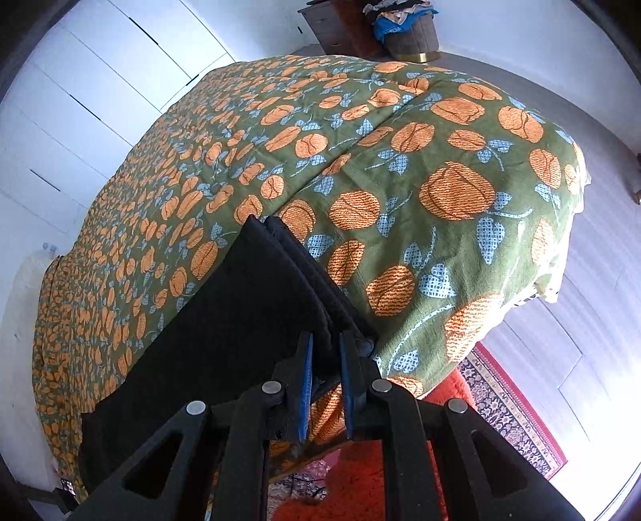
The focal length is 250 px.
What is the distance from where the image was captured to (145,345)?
262 mm

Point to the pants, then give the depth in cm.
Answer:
(224, 320), 19.0 cm

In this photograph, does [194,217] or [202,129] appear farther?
[202,129]

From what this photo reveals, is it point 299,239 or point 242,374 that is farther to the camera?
point 299,239

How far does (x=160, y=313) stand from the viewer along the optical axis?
10.43 inches

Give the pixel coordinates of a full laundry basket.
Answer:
(409,35)

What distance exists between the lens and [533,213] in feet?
0.360

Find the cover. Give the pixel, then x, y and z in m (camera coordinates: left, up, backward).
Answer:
(400, 180), at (-0.057, 0.071, -0.169)

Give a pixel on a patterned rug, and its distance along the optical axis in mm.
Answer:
(512,400), 409 mm

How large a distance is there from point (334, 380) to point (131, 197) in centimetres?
82.3

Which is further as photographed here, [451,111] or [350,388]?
[451,111]

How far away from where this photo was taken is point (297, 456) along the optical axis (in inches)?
6.13

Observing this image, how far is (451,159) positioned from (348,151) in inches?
4.15

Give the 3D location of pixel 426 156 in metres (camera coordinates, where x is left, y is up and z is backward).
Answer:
(-0.079, 0.092, -0.164)

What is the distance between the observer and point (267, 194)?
245 millimetres

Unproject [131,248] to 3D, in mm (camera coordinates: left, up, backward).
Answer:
(414, 59, -407)

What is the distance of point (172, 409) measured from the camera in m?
0.183

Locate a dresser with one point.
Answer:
(332,28)

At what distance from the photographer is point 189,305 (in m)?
0.221

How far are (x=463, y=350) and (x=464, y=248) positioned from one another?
5.9 cm

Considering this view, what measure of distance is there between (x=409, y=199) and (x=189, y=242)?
268 millimetres

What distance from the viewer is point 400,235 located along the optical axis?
154mm
